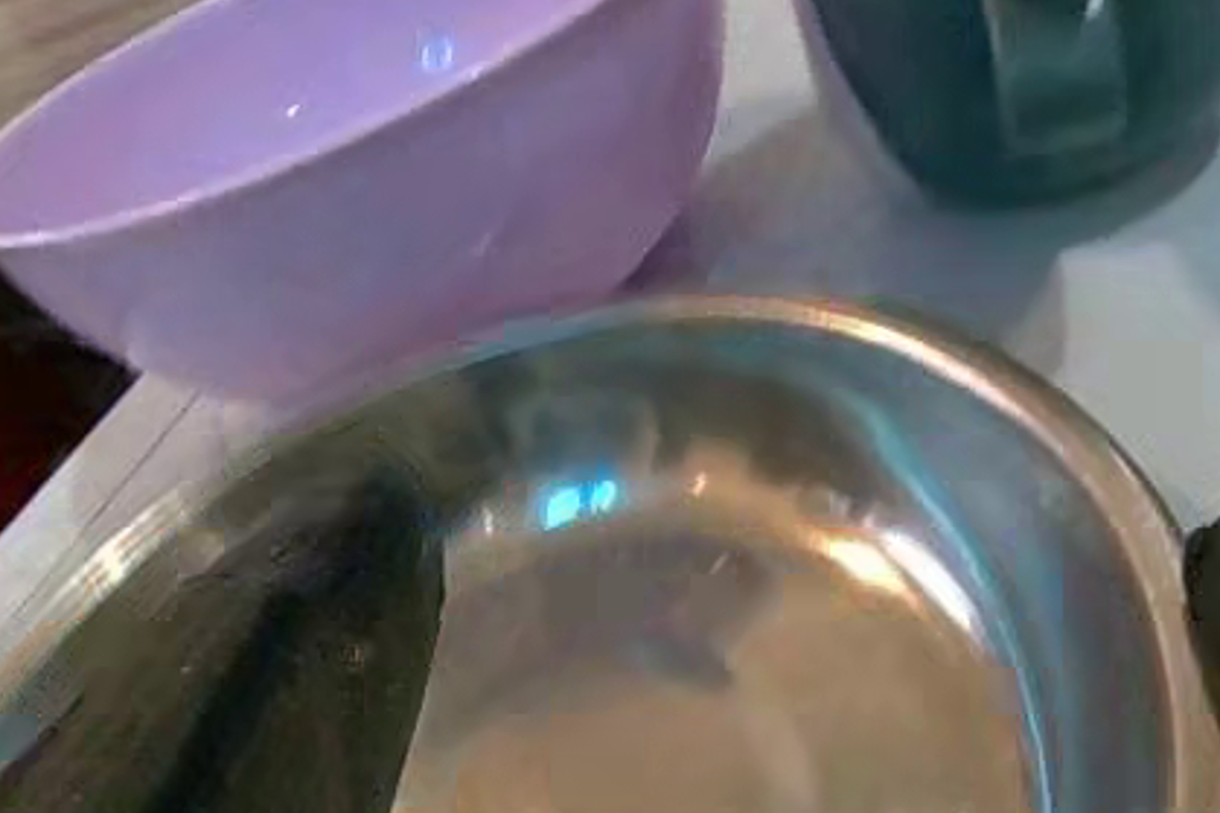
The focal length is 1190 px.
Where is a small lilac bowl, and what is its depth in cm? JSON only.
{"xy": [429, 132], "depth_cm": 14.9}
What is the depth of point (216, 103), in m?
0.243
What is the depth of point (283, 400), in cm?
18.3
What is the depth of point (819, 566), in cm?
14.9
